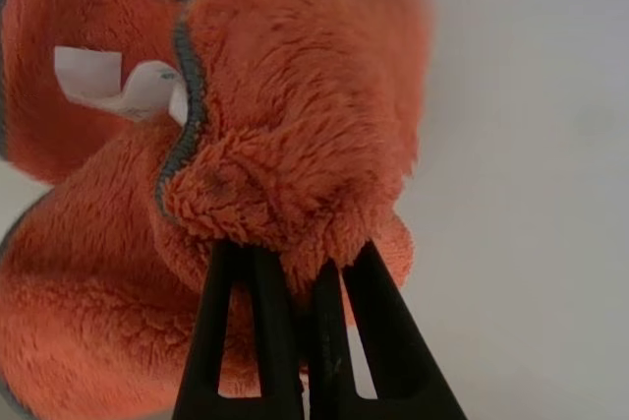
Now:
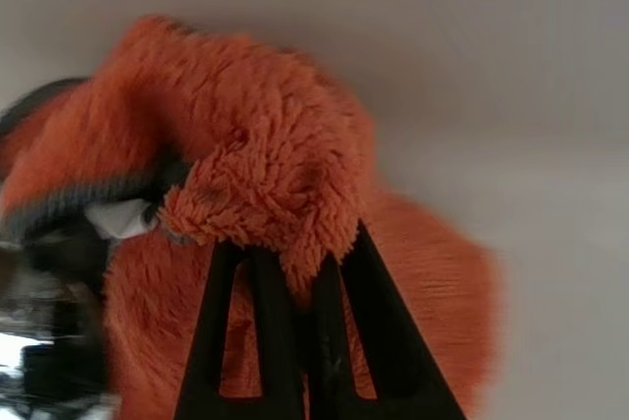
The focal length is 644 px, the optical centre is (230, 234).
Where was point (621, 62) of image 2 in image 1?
out of view
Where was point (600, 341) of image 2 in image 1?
out of view
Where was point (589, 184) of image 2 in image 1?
out of view
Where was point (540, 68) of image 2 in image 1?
out of view
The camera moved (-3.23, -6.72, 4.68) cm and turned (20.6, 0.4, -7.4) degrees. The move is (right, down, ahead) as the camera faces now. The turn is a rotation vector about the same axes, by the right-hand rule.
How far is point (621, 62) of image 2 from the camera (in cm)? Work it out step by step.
Same point in image 1: out of view, so can't triangulate
Depth ≈ 15.3 cm
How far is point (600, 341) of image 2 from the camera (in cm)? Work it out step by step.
Same point in image 1: out of view, so can't triangulate
Depth ≈ 17.0 cm
